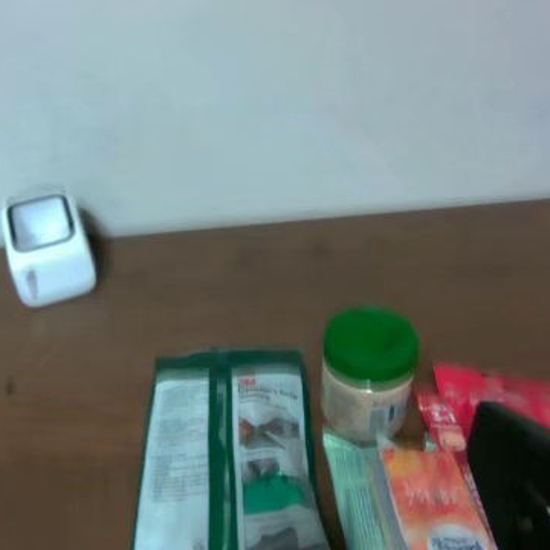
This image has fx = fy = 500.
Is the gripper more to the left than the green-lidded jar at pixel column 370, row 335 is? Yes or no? Yes
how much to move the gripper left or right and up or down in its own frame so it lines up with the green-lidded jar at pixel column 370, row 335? 4.6 in to the right and 4.7 in down
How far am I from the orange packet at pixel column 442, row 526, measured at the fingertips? 9.9 in
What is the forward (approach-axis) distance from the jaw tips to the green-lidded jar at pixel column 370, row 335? 9.4 in
